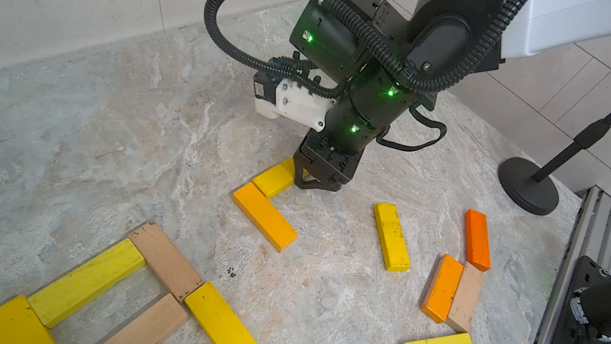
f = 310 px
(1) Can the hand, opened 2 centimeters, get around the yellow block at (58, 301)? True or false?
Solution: False.
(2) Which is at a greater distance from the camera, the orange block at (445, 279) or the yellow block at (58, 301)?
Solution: The orange block.
